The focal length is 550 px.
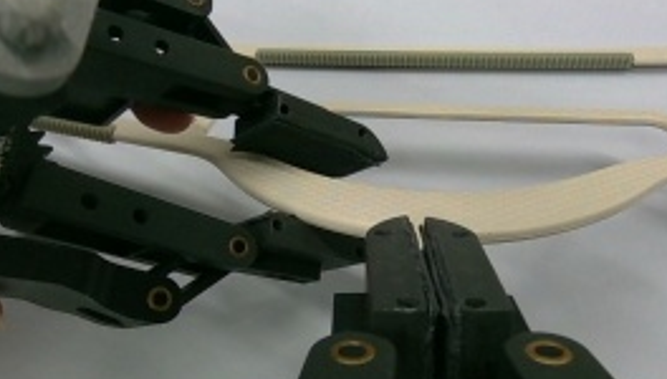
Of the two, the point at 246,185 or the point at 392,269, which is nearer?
the point at 392,269

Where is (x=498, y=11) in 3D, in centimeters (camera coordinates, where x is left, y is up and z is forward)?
(-7.1, 7.6, 23.7)

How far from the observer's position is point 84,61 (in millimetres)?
124

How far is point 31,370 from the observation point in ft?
0.57

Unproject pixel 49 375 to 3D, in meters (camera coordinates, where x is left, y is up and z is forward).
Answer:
(0.088, -0.058, 0.172)

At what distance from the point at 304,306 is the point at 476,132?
0.294 ft

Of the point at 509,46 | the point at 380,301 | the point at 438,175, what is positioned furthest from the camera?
the point at 509,46

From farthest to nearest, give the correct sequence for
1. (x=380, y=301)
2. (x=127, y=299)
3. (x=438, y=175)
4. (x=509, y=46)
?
(x=509, y=46)
(x=438, y=175)
(x=127, y=299)
(x=380, y=301)

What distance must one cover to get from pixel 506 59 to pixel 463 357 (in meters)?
0.17

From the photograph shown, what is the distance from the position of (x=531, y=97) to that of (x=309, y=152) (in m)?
0.10

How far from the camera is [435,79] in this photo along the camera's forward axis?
0.22 meters

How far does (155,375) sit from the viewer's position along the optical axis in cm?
16.6

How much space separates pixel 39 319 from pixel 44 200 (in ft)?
0.32

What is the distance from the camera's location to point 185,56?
0.436 feet

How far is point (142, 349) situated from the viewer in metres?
0.17

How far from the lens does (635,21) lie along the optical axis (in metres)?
0.22

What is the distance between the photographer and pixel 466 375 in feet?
0.24

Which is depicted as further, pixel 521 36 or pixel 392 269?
pixel 521 36

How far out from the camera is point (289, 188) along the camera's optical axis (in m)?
0.15

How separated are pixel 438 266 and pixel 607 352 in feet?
0.31

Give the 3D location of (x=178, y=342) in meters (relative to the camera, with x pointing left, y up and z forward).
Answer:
(0.048, -0.048, 0.171)

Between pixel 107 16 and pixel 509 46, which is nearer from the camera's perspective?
pixel 107 16

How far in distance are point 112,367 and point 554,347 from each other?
0.14 metres
